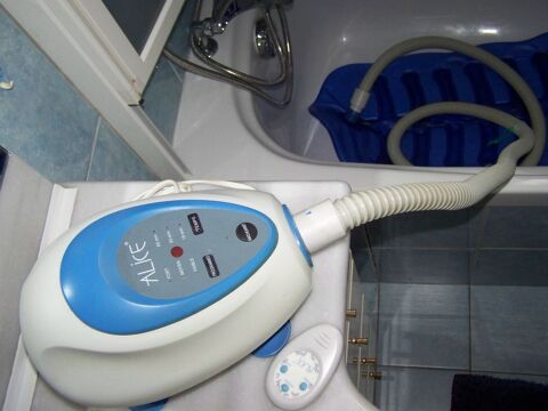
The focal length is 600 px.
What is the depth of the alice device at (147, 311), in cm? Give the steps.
Edges: (29, 358), (293, 225)
Real size ≈ 26.2 cm
Apparent size = √((293 - 29)² + (358 - 225)²) = 296 px
Distance from the camera = focal length × real size / apparent size = 600 × 26.2 / 296 = 53.1 cm
